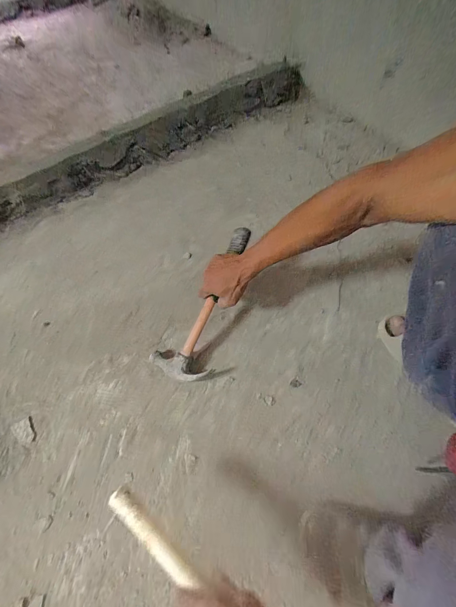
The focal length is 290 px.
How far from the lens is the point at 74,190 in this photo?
0.832 metres

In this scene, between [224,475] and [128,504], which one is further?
[224,475]

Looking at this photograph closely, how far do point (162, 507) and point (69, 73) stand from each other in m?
1.404

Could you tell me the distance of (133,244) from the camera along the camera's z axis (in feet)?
2.437

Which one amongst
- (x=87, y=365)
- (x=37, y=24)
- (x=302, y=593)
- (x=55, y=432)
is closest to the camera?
(x=302, y=593)

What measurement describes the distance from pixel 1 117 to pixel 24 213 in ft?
1.835

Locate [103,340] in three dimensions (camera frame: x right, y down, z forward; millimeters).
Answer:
(-269, 79, 625)

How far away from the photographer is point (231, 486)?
0.490m

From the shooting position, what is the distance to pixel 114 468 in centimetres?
49.8

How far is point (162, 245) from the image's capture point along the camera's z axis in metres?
0.733

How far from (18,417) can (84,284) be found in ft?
1.007

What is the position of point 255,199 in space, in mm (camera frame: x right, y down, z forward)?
(74, -282, 790)

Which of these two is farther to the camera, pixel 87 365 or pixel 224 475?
pixel 87 365

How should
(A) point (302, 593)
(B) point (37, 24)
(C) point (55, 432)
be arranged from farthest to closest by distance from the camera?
(B) point (37, 24), (C) point (55, 432), (A) point (302, 593)

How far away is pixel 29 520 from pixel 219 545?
31.3 cm

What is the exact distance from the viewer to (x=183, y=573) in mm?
332

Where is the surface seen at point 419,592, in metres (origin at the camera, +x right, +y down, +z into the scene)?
(0.105, 0.158, 0.159)

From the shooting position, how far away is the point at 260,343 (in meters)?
0.614

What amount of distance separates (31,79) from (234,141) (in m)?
0.871

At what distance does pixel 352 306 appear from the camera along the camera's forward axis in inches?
24.81

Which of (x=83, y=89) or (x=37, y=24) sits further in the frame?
(x=37, y=24)

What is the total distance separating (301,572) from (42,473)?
44.3 centimetres

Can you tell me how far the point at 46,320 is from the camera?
0.645 meters
